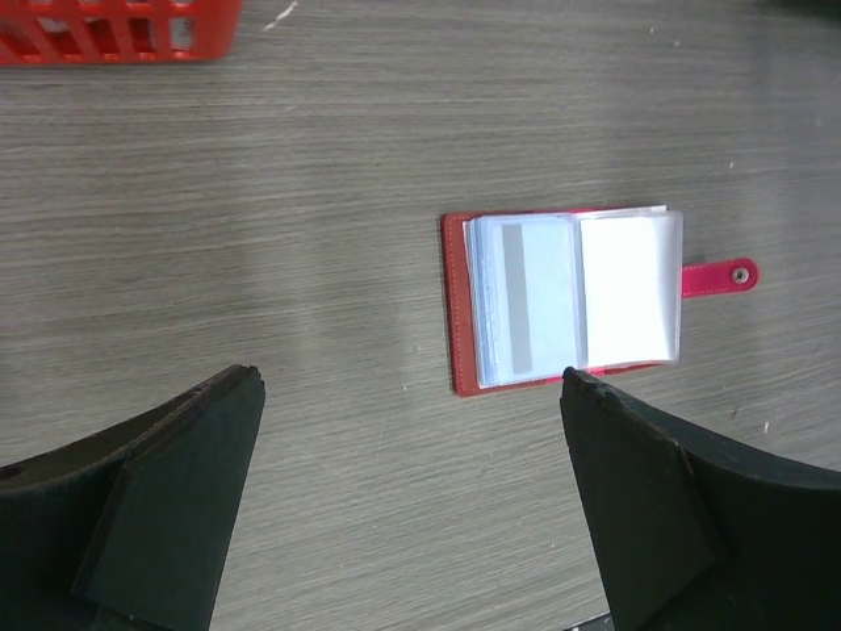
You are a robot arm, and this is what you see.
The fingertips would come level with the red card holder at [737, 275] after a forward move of 0.150 m.
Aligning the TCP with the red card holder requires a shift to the right.
